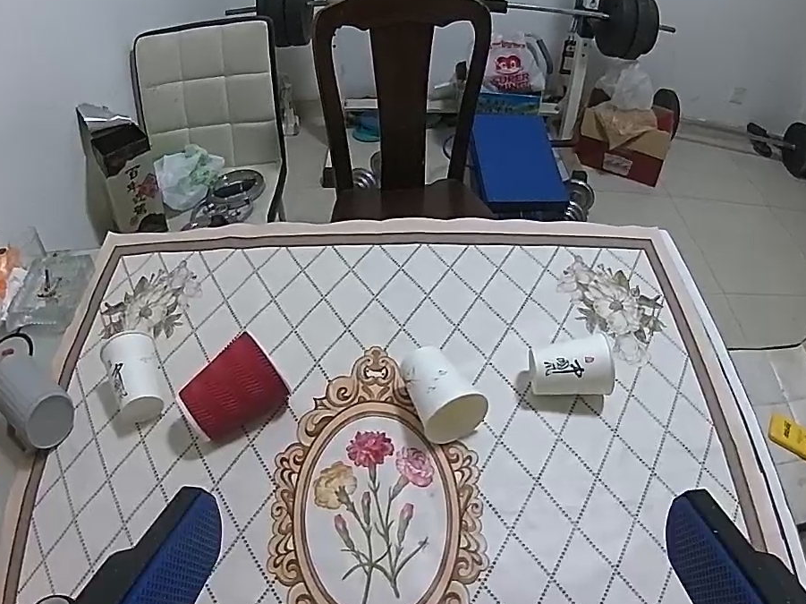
The smaller white cup at (131,356) — depth? Answer: 563 mm.
Please estimate the real-world length of the white paper cup at (448,405), taking its longest visible dimension. Answer: 103 mm.
Is the white paper cup at (448,405) more than 30 mm wide, edge to edge? (Y/N) Answer: Y.
Let me know the depth of the white paper cup at (448,405). Answer: 544 mm.
What's the camera's distance to the red cup at (240,385)? Answer: 542 mm.
